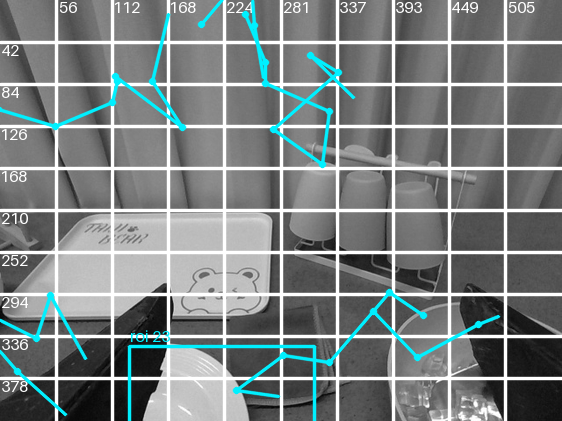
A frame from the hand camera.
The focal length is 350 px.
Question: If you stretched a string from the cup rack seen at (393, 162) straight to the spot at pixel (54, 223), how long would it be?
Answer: 66.3cm.

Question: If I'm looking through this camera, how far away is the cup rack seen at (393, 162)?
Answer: 51.7cm.

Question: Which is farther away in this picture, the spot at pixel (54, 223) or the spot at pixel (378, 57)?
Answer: The spot at pixel (54, 223).

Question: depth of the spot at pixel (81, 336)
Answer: 46.1cm.

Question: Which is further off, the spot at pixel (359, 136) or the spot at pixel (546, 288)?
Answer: The spot at pixel (359, 136).

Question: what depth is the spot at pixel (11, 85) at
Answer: 60.2cm.

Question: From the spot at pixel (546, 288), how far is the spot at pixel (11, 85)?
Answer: 93.9cm.

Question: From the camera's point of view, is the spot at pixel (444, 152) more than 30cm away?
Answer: Yes.

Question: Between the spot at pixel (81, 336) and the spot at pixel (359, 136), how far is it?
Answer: 56.3cm.

